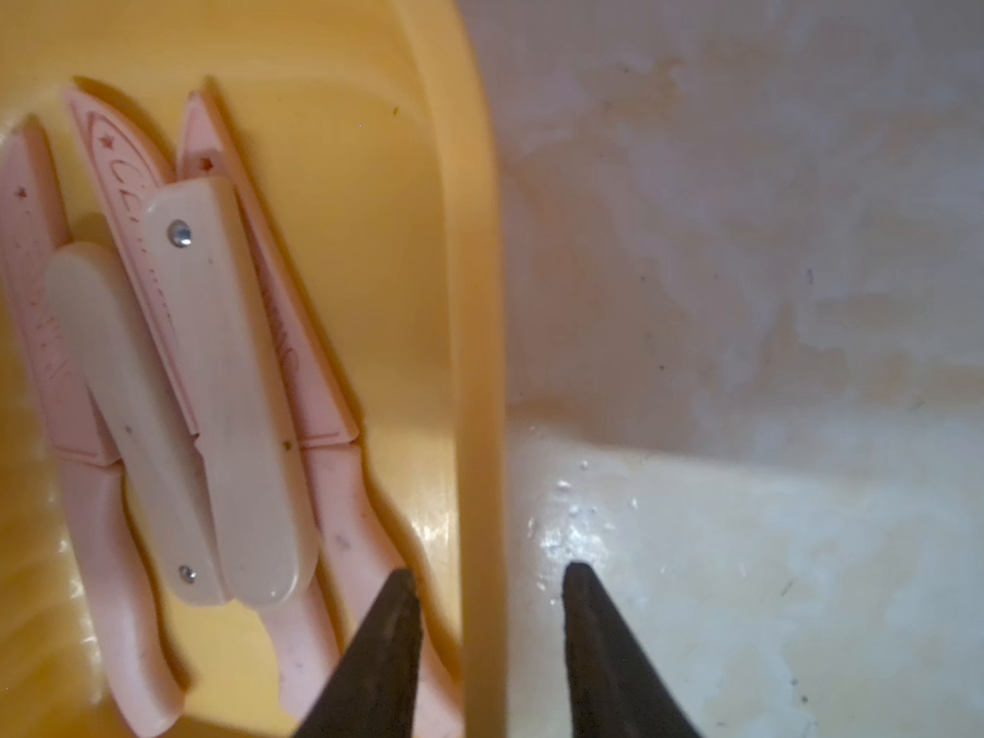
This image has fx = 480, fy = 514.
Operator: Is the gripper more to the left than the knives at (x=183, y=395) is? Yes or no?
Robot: No.
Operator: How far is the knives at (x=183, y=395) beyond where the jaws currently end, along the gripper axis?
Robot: ~51 mm.
